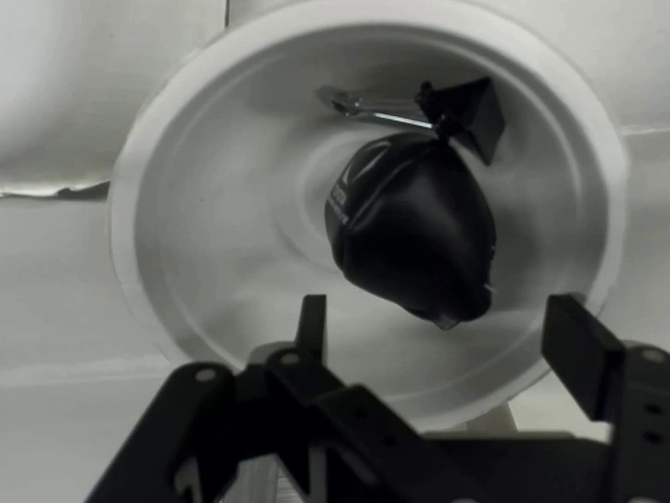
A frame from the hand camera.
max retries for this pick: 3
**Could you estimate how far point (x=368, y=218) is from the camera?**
15.3cm

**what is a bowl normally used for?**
holding food or small items

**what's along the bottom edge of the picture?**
that's a black gripper with two fingers.

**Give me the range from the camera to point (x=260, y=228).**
19.5cm

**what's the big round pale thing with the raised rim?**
a white bowl

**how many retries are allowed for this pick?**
up to 3 retries are allowed.

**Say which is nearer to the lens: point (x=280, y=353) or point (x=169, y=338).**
Point (x=280, y=353)

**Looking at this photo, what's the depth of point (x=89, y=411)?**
27.2cm

